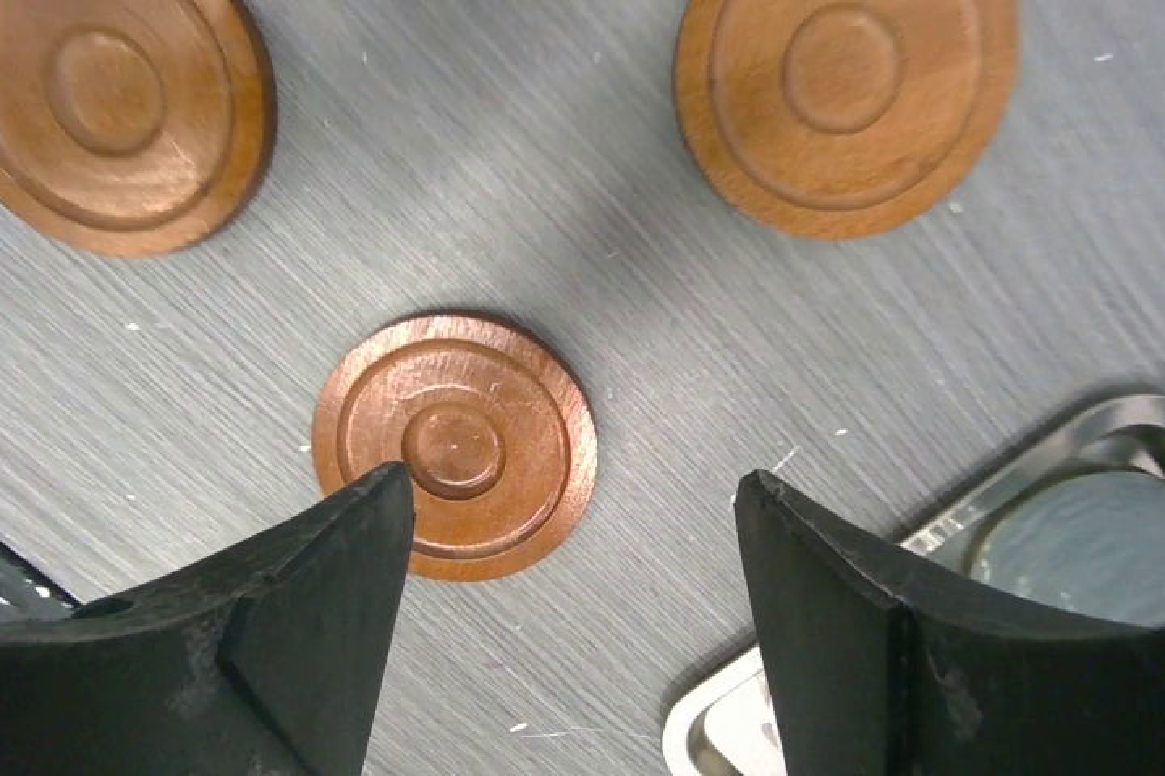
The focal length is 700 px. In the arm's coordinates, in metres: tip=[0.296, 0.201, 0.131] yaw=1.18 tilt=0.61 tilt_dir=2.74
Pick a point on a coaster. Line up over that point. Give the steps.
Coaster: at (840, 92)
Spot straight below the gripper: (574, 361)
Offset right in the image ≈ 0.089 m
Offset up in the image ≈ 0.093 m
Image right, in the arm's axes = (cos(yaw), sin(yaw)) = (cos(1.18), sin(1.18)) = (0.381, 0.925)
Image up, in the arm's axes = (-sin(yaw), cos(yaw)) = (-0.925, 0.381)
Move = offset right · image right + offset up · image up = 0.089 · (0.381, 0.925) + 0.093 · (-0.925, 0.381) = (-0.052, 0.118) m
New position = tip + move = (0.296, 0.201) + (-0.052, 0.118) = (0.244, 0.319) m
Length of the move = √((-0.052)² + 0.118²) = 0.129 m
Already lined up (within 0.02 m)? 0.129 ≥ 0.02, so no
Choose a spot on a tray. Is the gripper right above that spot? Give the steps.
Tray: at (1131, 432)
Spot straight below the gripper: (574, 361)
Offset right in the image ≈ 0.217 m
Offset up in the image ≈ -0.027 m
Image right, in the arm's axes = (cos(yaw), sin(yaw)) = (cos(1.18), sin(1.18)) = (0.381, 0.925)
Image up, in the arm's axes = (-sin(yaw), cos(yaw)) = (-0.925, 0.381)
Move = offset right · image right + offset up · image up = 0.217 · (0.381, 0.925) + (-0.027) · (-0.925, 0.381) = (0.108, 0.190) m
New position = tip + move = (0.296, 0.201) + (0.108, 0.190) = (0.404, 0.391) m
Length of the move = √(0.108² + 0.190²) = 0.219 m
Lined up (within 0.02 m)? 0.219 ≥ 0.02, so no
